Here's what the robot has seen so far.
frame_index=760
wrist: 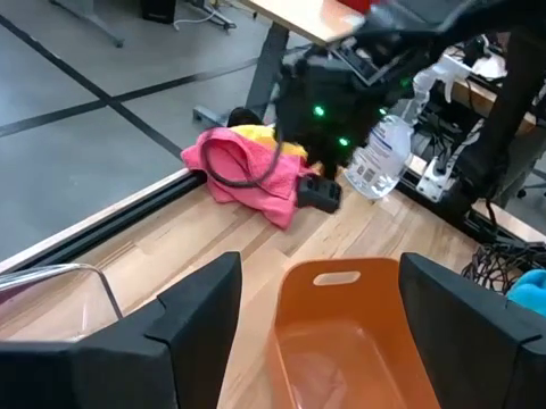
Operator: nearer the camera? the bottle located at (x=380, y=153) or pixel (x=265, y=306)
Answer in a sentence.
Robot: Comparing how far the bottle located at (x=380, y=153) and pixel (x=265, y=306) are from the camera, the nearer is pixel (x=265, y=306).
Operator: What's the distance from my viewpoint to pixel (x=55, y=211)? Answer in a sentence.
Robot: In camera coordinates, pixel (x=55, y=211) has a depth of 155.3 cm.
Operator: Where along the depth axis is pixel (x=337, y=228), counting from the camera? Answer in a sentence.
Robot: The range from the camera to pixel (x=337, y=228) is 62.2 cm.
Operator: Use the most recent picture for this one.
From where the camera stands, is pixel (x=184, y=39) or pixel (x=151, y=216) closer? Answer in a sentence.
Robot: Of pixel (x=184, y=39) and pixel (x=151, y=216), the lower depth value goes to pixel (x=151, y=216).
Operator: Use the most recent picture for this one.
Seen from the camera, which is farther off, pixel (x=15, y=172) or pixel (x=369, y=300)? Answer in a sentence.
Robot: Seen from the camera, of pixel (x=15, y=172) and pixel (x=369, y=300) the further one is pixel (x=15, y=172).
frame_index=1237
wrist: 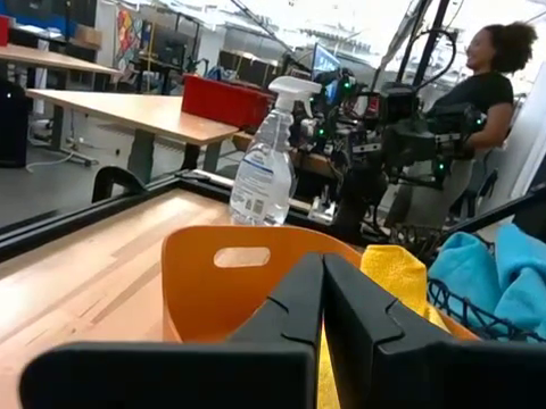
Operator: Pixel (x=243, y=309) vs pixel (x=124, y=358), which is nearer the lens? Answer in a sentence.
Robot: Comparing pixel (x=243, y=309) and pixel (x=124, y=358), the smaller distance from the camera belongs to pixel (x=124, y=358).
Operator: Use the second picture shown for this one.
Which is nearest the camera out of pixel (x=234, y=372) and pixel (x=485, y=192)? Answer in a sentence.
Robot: In the comparison between pixel (x=234, y=372) and pixel (x=485, y=192), the closer to the camera is pixel (x=234, y=372).
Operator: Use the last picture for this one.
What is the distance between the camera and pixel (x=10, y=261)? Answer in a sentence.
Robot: The z-distance from the camera to pixel (x=10, y=261) is 42.3 cm.
